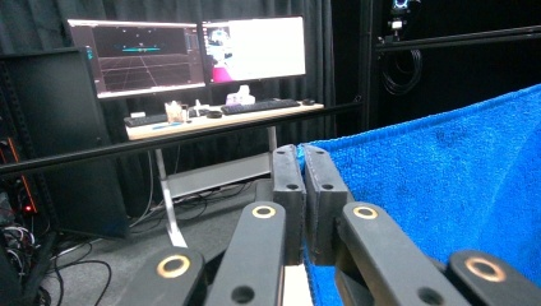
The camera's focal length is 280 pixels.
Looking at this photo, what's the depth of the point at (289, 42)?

The point at (289, 42) is at a depth of 5.6 feet.

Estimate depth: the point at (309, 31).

The camera sees the point at (309, 31) at a depth of 7.8 feet.

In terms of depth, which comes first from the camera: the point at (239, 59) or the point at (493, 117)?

Weighing the point at (239, 59) against the point at (493, 117) for camera distance, the nearer is the point at (493, 117).

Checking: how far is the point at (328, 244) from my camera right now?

The depth at the point at (328, 244) is 0.3 feet.

